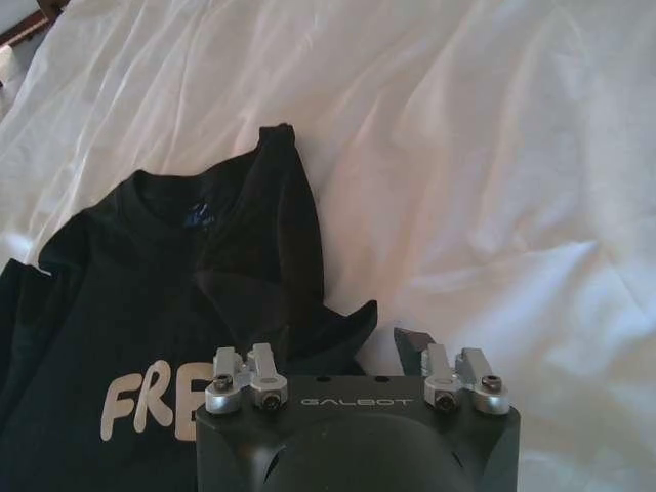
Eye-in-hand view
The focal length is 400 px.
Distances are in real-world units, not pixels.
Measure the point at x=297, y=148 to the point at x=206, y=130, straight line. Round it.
They're about 0.13 m apart.
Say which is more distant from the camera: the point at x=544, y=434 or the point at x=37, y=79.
The more distant is the point at x=37, y=79.
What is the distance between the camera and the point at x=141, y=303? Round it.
0.36 m.
